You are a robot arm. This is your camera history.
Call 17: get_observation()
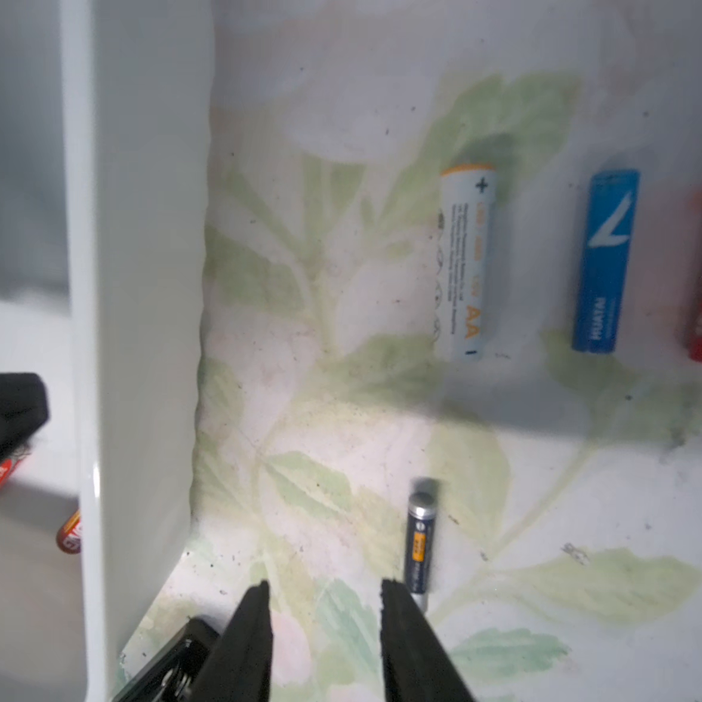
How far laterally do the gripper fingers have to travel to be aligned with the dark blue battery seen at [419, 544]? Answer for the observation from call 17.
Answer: Right by 3.5 centimetres
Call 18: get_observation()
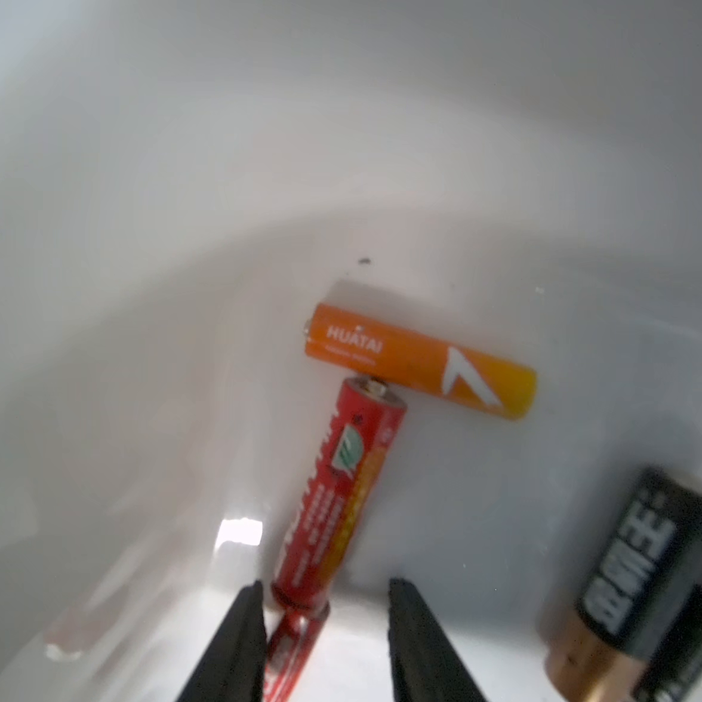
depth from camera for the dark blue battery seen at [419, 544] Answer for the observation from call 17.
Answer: Around 13.7 centimetres
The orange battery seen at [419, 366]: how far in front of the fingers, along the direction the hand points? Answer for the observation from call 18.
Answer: Around 1.1 centimetres
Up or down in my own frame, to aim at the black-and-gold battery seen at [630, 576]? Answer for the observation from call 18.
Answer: Up
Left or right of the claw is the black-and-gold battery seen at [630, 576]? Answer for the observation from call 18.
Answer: Right
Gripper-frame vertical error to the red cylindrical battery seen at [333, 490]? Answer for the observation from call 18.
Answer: Up by 2.9 centimetres
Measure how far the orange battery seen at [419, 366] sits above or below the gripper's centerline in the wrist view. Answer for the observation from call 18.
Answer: Up by 5.2 centimetres
